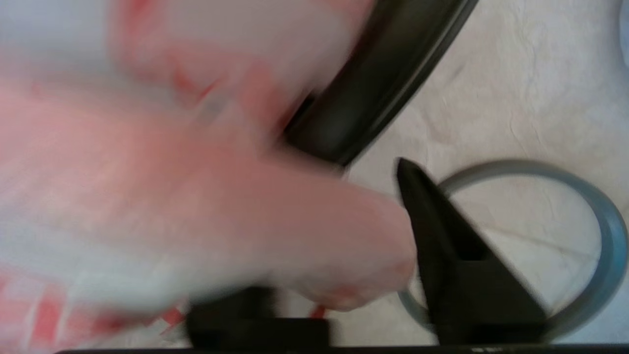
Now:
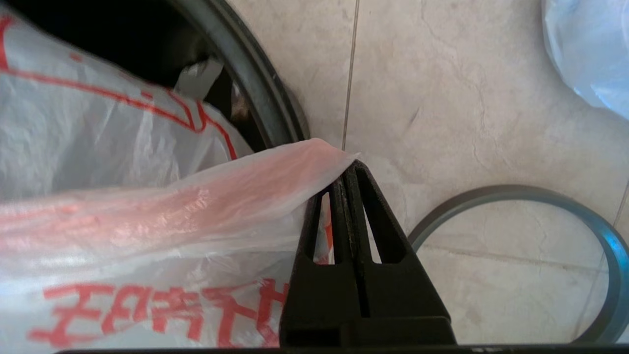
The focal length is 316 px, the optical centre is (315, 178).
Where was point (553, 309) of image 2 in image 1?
[537, 287]
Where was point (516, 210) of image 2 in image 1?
[534, 188]
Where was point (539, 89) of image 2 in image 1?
[596, 64]
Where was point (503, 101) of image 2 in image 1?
[555, 71]
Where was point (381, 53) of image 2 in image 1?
out of view
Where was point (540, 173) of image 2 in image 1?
[568, 154]
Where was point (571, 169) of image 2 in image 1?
[599, 155]
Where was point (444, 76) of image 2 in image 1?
[503, 31]
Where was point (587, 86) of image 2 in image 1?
out of view
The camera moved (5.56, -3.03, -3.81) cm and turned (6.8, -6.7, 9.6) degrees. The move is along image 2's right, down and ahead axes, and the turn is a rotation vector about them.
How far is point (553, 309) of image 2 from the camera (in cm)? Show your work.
Match in image 1: (537, 287)
Lens distortion: small
With the camera's turn undone = (537, 287) rotated by (-6.8, 6.7, -9.6) degrees = (631, 296)
Shift in x = 631 − 553 = 78 px
Pixels from centre = 631 − 315 = 316 px
Depth = (focal length × move right − pixels from centre × move ahead) ÷ shift = (316 × 5.56 − 316 × (-3.81)) ÷ 78 = (1756.96 − (-1203.96)) ÷ 78 = 2960.92 ÷ 78 = 38.0 cm
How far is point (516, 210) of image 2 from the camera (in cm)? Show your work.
Match in image 1: (534, 188)
Lens distortion: small
With the camera's turn undone = (534, 188) rotated by (-6.8, 6.7, -9.6) degrees = (596, 185)
Shift in x = 596 − 516 = 80 px
Pixels from centre = 596 − 315 = 281 px
Depth = (focal length × move right − pixels from centre × move ahead) ÷ shift = (316 × 5.56 − 281 × (-3.81)) ÷ 80 = (1756.96 − (-1070.61)) ÷ 80 = 2827.57 ÷ 80 = 35.3 cm
